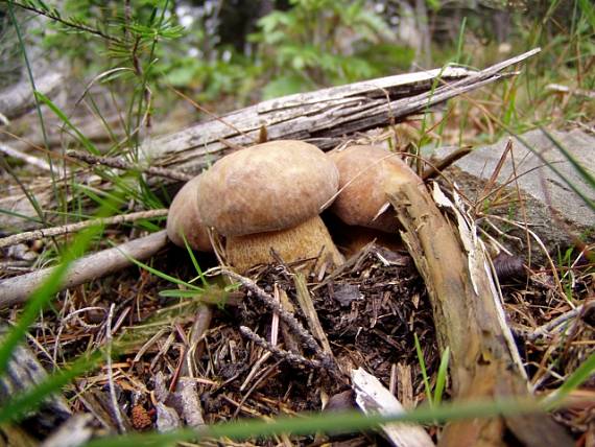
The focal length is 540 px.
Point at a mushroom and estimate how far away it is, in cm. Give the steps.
Pixel: (270, 203)
Edge pixels: (198, 202), (328, 204)
Size in the image = √((328 - 198)² + (204 - 202)²) = 130 px
Real size ≈ 8.0 cm
Depth = focal length · real size / size in the image = 540 · 8.0 / 130 = 33.2 cm
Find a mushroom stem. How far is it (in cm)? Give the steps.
Pixel: (284, 245)
Edge pixels: (225, 251), (333, 242)
Size in the image = √((333 - 225)² + (251 - 242)²) = 108 px
Real size ≈ 7.1 cm
Depth = focal length · real size / size in the image = 540 · 7.1 / 108 = 35.5 cm
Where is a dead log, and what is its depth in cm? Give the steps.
Pixel: (319, 115)
Edge pixels: (147, 156), (539, 49)
Size in the image = √((539 - 147)² + (156 - 49)²) = 406 px
Real size ≈ 32.7 cm
Depth = focal length · real size / size in the image = 540 · 32.7 / 406 = 43.5 cm
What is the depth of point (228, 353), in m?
0.321
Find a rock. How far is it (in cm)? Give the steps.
Pixel: (533, 186)
Edge pixels: (437, 150), (594, 213)
Size in the image = √((594 - 437)² + (213 - 150)²) = 169 px
Real size ≈ 11.3 cm
Depth = focal length · real size / size in the image = 540 · 11.3 / 169 = 36.1 cm
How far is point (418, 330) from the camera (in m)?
0.300
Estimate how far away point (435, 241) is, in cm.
31.0
